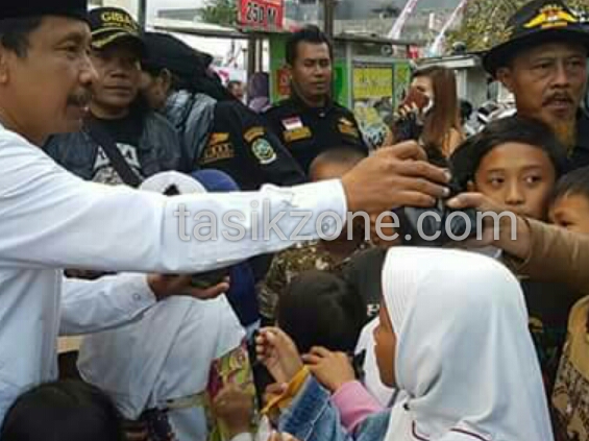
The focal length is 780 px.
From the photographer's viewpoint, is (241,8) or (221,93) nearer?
(221,93)

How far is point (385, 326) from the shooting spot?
170 cm

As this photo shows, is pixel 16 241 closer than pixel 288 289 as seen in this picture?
Yes

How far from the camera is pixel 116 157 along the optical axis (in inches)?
127

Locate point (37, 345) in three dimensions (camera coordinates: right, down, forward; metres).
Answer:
(-0.60, 0.29, 1.83)

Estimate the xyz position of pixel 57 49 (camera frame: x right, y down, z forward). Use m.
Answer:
(-0.56, -0.41, 1.89)

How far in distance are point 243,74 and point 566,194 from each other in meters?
17.8

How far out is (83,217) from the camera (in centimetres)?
165

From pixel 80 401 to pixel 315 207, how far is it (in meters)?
0.68

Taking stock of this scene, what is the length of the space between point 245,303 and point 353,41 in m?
8.21

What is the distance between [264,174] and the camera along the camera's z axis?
13.0 feet

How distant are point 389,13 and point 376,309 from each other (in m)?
58.1

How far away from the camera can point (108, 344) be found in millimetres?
2355

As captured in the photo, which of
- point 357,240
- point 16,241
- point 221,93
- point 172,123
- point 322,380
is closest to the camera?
point 16,241

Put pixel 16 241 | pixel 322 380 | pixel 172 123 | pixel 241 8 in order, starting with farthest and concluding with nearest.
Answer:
pixel 241 8 → pixel 172 123 → pixel 322 380 → pixel 16 241

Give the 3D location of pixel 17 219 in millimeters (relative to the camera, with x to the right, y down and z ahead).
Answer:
(-582, -2, 1665)

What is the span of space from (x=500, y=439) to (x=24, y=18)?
1414 millimetres

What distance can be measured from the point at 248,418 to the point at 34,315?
68cm

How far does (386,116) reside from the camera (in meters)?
11.0

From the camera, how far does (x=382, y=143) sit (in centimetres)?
962

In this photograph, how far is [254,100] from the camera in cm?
818

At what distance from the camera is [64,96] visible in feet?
6.29

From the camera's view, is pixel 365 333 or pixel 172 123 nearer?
pixel 365 333
